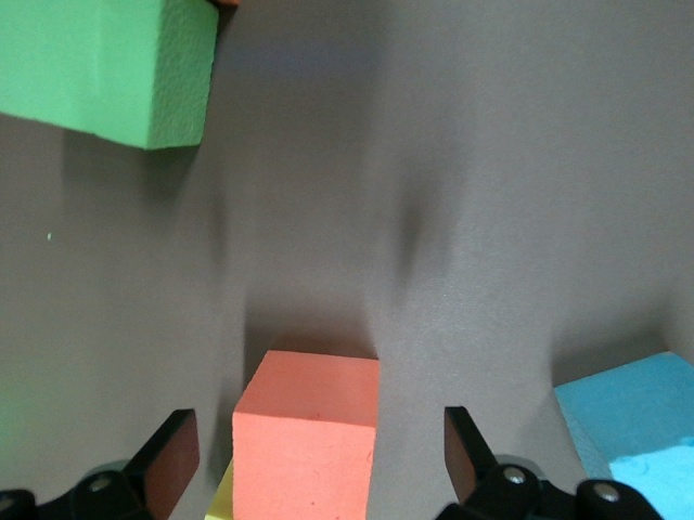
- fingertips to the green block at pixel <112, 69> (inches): 2.8 to the left, 5.0 up, 0.2 back
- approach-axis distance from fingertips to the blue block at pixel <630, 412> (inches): 0.8
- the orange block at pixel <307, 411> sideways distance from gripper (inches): 0.3 to the left
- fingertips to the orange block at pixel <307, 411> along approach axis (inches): 0.6
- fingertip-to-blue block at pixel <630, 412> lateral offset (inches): 5.4 to the right
